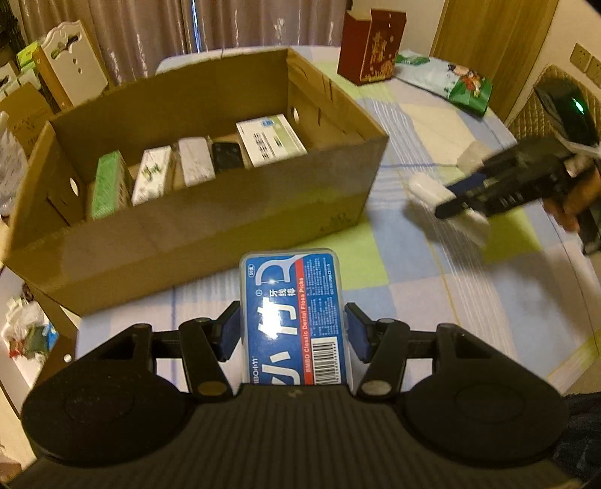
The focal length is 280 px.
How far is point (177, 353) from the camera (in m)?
0.085
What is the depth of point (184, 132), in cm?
34.7
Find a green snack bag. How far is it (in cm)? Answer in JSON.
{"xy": [468, 90], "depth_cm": 45.7}
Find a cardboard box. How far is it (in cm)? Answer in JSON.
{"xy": [186, 235], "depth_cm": 20.5}
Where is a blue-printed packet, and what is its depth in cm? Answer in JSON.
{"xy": [295, 342], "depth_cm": 12.9}
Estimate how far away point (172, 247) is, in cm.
20.9
